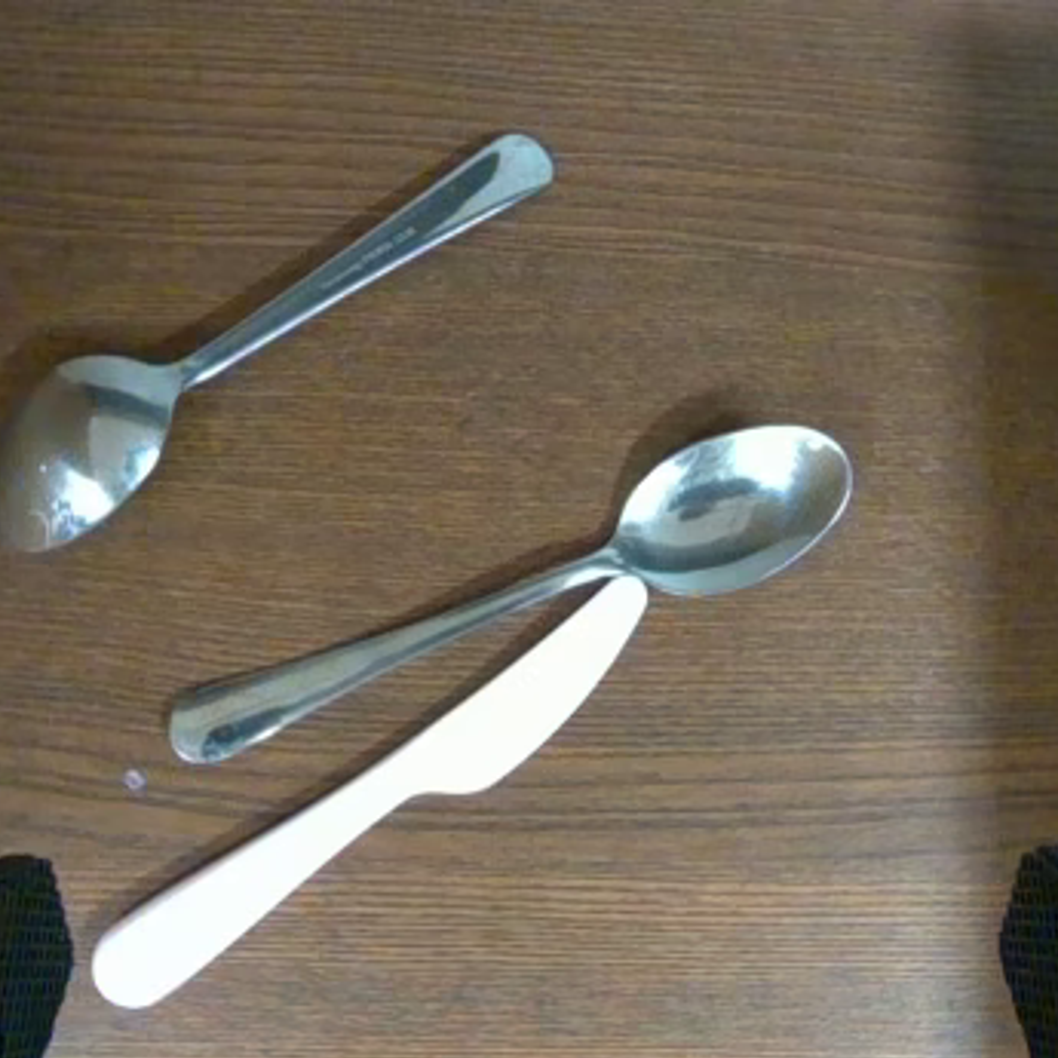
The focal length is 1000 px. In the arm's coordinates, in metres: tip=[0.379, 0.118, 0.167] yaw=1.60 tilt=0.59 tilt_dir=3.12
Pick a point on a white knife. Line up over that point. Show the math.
White knife: at (375, 805)
Where the gripper would land: (516, 769)
Error right in the image ~ -0.037 m
Error up in the image ~ -0.009 m
Image right, in the arm's axes = (cos(yaw), sin(yaw)) = (cos(1.60), sin(1.60)) = (-0.029, 1.000)
Image up, in the arm's axes = (-sin(yaw), cos(yaw)) = (-1.000, -0.029)
Move = error right * image right + error up * image up = -0.037 * (-0.029, 1.000) + (-0.009) * (-1.000, -0.029) = (0.010, -0.037) m
Goal = tip + move = (0.379, 0.118) + (0.010, -0.037) = (0.389, 0.081) m
Length of the move = sqrt(0.010**2 + (-0.037)**2) = 0.038 m
Lined up before moving (within 0.02 m)? 0.038 >= 0.02, so no
